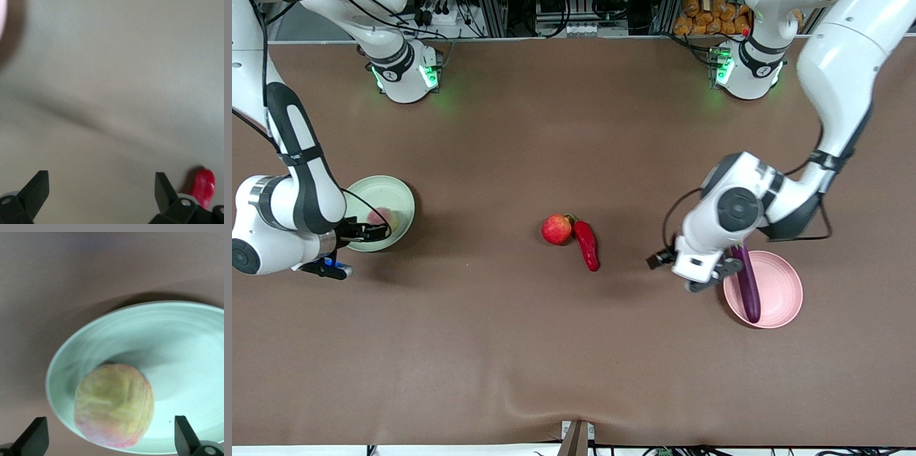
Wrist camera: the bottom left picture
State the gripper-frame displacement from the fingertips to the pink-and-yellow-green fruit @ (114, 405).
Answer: Right by 0.1 inches, then up by 0.2 inches, then forward by 0.8 inches.
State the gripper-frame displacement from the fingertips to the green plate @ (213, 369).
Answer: Right by 3.9 inches, then up by 1.0 inches, then forward by 2.1 inches.
